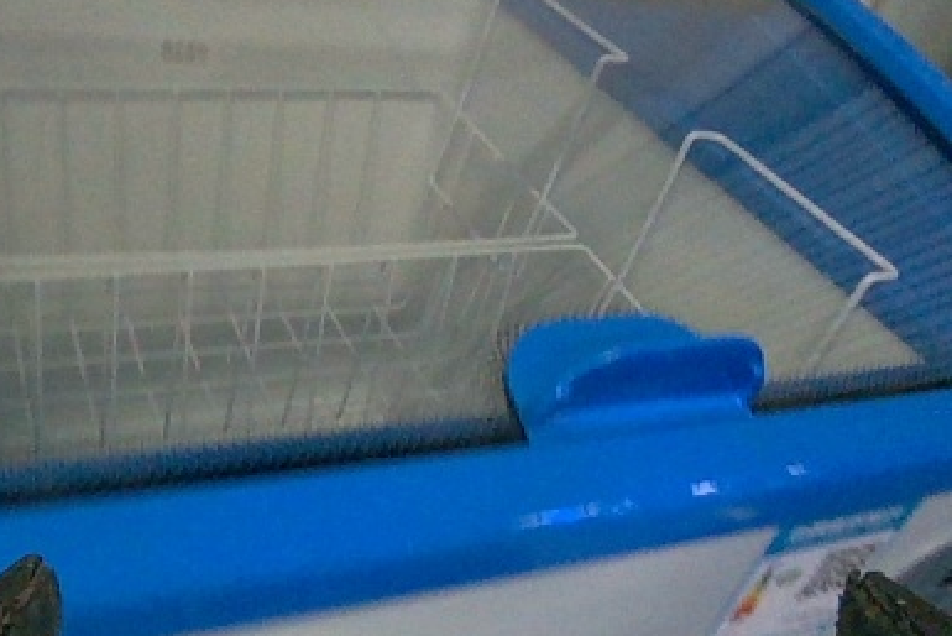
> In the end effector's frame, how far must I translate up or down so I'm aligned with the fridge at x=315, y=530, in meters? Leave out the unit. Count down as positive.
0.072
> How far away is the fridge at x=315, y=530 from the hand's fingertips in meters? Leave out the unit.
0.128
